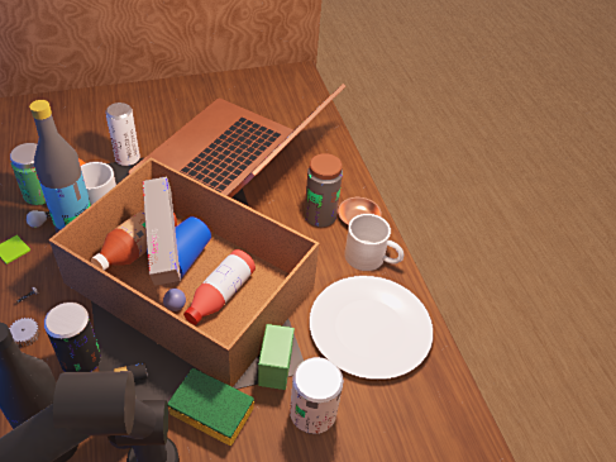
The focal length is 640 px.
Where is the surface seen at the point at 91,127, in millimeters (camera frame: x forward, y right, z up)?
(1466, -500, 240)

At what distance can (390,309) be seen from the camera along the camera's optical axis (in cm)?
116.8

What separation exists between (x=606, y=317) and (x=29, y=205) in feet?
6.163

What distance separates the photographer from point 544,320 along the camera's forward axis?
2.216 metres

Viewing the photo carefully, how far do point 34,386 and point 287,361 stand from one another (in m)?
0.375

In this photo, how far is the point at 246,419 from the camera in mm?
998

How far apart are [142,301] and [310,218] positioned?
404mm

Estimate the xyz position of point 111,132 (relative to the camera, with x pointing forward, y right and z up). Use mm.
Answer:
(1315, -406, 204)

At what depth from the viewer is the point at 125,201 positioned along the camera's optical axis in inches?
47.64

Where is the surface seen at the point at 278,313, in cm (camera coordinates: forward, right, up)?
(108.2, -4.9, -13.9)

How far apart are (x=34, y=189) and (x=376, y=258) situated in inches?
26.92

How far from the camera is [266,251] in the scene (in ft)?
3.943

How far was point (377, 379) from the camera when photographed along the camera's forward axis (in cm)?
107.4

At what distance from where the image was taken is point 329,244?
1268 mm

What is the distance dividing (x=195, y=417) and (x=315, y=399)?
0.629 ft

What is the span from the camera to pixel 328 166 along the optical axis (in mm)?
1207

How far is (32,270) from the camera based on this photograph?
1178mm
